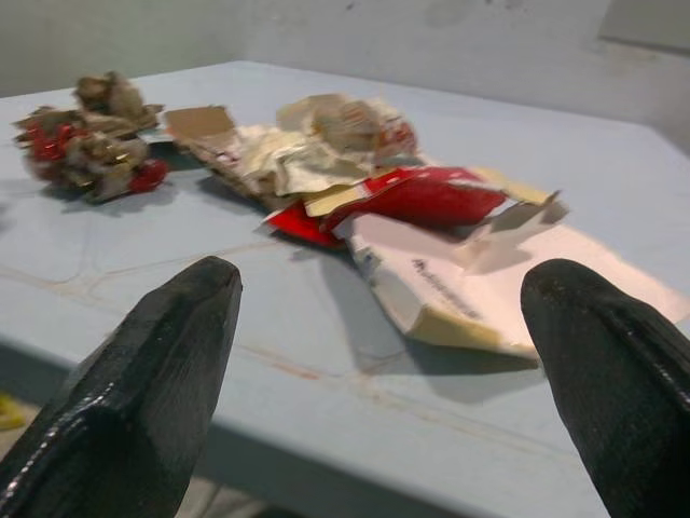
The spot at pixel <205, 108> and the white card at <473, 282> sit about 24.6 centimetres from each other.
The white card at <473, 282> lies at roughly 25.0 centimetres from the camera.
The spot at pixel <66, 36> is at a depth of 97.6 centimetres.
